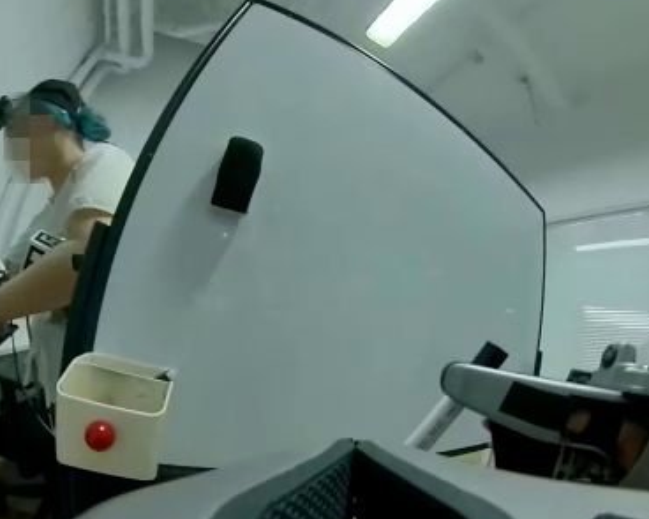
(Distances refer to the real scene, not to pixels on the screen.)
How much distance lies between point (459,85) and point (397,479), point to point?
It's about 324.4 centimeters.
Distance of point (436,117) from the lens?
It's roughly 64.2 centimeters from the lens.
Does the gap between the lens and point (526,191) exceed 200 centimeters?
No.
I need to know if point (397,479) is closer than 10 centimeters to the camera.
Yes.
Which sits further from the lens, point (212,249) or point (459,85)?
Point (459,85), I'd say.
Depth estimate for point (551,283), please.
Close to 191.0 centimeters.
